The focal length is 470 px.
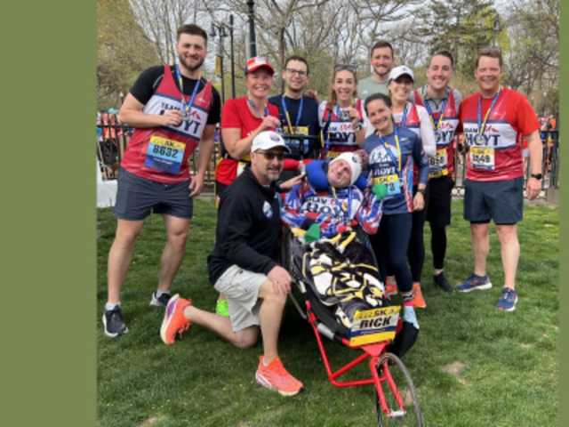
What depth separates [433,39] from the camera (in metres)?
35.1

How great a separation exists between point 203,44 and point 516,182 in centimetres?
324

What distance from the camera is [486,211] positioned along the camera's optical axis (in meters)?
4.84

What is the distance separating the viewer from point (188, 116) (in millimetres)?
4128

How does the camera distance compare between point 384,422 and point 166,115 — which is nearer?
point 384,422

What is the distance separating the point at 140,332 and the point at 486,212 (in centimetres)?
360

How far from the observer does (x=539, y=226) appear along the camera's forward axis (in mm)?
8306

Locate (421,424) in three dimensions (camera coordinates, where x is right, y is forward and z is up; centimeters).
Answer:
(75, 254, -115)

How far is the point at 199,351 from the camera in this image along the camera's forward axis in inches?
151

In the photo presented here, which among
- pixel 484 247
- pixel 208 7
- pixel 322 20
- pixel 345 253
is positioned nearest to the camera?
pixel 345 253

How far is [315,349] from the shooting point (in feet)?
12.8

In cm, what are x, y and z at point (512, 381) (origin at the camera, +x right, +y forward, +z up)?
(163, 332, -120)

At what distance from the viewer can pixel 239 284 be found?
11.2 ft

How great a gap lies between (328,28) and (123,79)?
12.5 m

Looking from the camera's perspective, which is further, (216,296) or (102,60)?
(102,60)

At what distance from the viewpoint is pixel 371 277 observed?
3180 millimetres

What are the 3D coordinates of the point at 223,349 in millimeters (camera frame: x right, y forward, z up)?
(-501, 3871, -1116)

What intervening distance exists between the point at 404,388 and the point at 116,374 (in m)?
2.10

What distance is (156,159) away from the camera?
4.09m

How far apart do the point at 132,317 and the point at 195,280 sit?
1.16 m

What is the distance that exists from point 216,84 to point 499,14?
63.3 feet

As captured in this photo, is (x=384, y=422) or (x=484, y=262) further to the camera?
(x=484, y=262)

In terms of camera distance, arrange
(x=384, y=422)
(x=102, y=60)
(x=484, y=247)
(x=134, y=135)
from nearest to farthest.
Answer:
(x=384, y=422)
(x=134, y=135)
(x=484, y=247)
(x=102, y=60)
